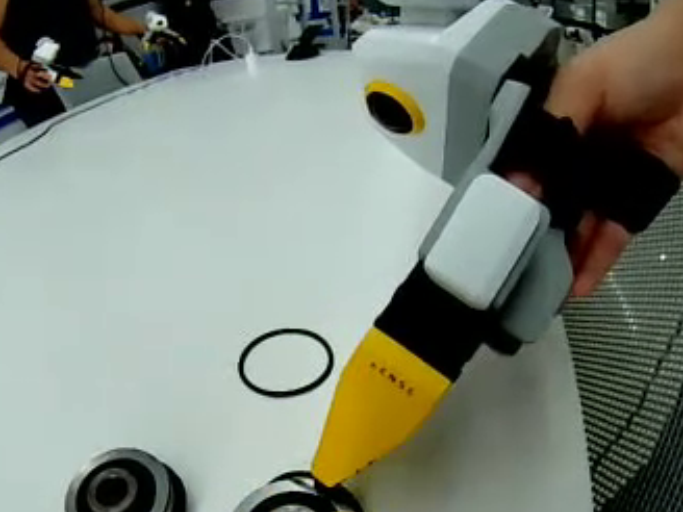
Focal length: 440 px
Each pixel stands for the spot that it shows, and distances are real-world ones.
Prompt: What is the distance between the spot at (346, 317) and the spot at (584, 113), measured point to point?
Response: That's roughly 0.151 m.

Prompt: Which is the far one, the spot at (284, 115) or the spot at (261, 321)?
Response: The spot at (284, 115) is further away.

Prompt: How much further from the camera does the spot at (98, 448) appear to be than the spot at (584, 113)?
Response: That's about 0.031 m.

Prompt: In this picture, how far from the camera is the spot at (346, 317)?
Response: About 0.227 m from the camera.

